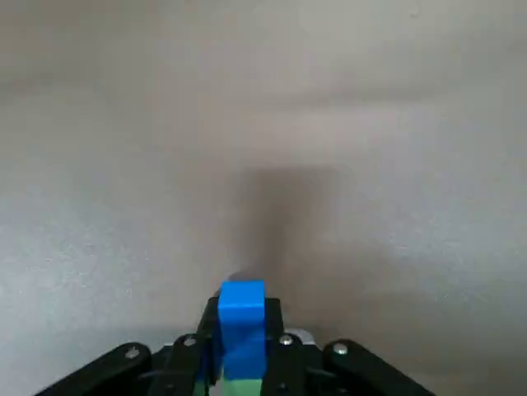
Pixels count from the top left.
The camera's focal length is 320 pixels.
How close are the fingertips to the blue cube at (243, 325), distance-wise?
approximately 2.8 centimetres

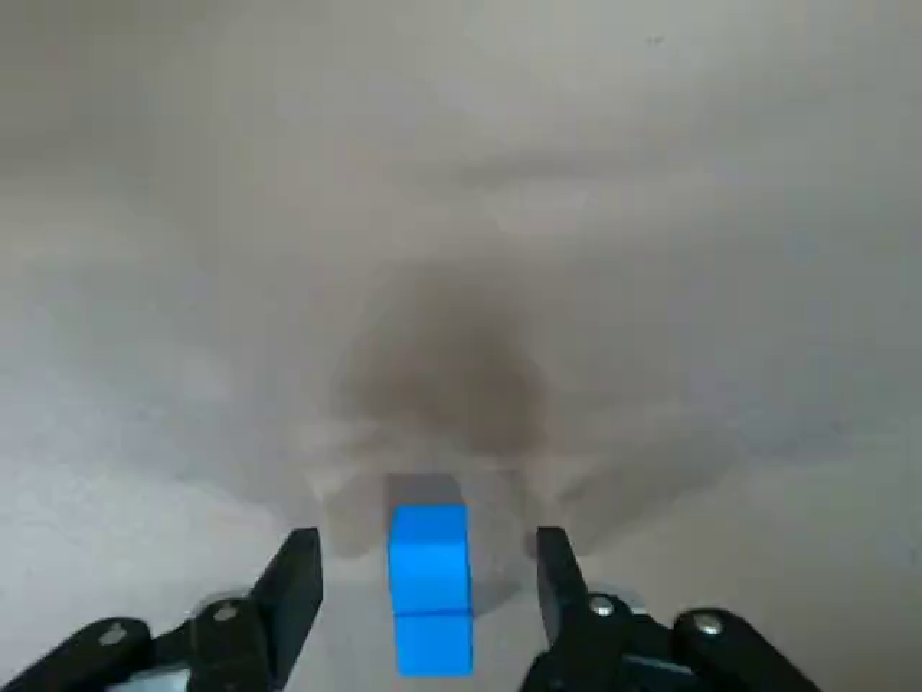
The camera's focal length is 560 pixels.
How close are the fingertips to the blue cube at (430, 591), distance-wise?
approximately 1.9 centimetres

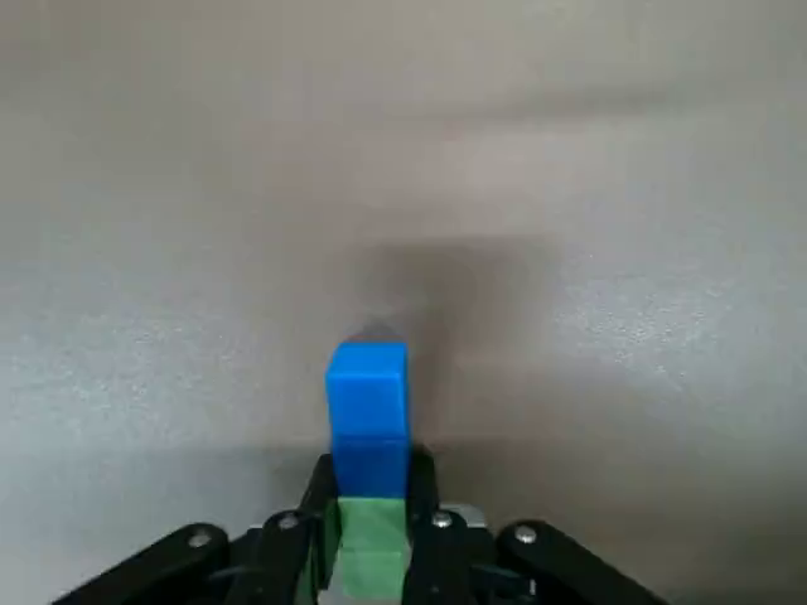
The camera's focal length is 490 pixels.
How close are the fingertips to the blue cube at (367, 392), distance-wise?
approximately 4.5 centimetres

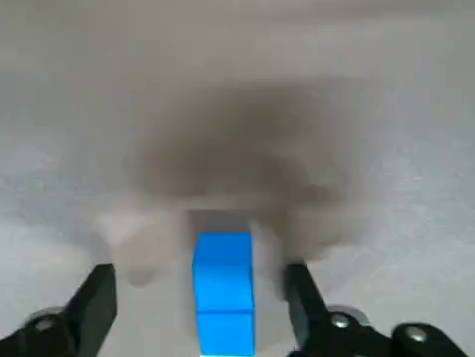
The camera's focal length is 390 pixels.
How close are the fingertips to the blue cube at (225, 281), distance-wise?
approximately 3.7 centimetres

